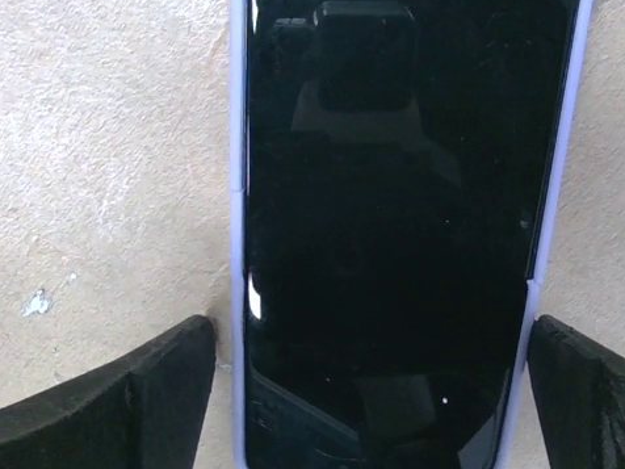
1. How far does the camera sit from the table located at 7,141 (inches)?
Around 5.7 in
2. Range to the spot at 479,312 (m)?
Around 0.141 m
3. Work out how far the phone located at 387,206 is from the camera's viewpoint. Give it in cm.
Around 13.5 cm
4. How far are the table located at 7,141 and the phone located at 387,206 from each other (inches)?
Around 3.6 in
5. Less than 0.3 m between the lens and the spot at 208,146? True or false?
True
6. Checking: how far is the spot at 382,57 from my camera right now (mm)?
Around 125 mm
